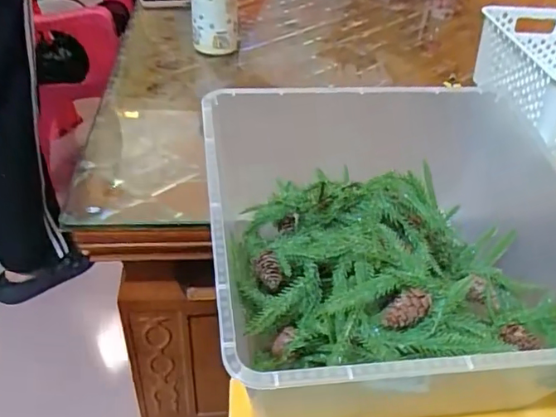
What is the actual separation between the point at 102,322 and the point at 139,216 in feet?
3.161

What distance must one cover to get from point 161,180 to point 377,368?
0.427 m

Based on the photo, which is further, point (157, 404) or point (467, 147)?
point (157, 404)

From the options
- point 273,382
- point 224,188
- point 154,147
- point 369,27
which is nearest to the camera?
point 273,382

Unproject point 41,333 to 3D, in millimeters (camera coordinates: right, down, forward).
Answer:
(-650, 347, 1427)

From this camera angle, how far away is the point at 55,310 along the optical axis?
4.650 ft

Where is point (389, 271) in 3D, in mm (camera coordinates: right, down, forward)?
(81, 47, 379)

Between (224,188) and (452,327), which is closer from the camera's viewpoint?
(452,327)

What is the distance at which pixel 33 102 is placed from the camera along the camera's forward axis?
121.2 centimetres

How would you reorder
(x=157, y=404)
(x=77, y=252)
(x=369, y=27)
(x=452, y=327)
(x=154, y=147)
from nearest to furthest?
(x=452, y=327) < (x=154, y=147) < (x=157, y=404) < (x=369, y=27) < (x=77, y=252)

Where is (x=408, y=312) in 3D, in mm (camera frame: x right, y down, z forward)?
(91, 74, 361)

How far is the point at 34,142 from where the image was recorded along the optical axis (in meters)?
1.234

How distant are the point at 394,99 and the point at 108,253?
354mm

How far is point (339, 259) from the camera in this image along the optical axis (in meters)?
0.423

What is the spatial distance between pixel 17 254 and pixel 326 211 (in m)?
1.127

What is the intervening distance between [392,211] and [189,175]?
0.991 feet

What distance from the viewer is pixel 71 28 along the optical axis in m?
1.377

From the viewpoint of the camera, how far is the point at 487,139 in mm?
551

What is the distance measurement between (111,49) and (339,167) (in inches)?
40.28

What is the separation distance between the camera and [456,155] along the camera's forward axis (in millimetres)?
563

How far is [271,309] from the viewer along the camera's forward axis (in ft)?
1.365

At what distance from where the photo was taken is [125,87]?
859 millimetres

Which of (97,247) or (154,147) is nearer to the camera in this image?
(97,247)
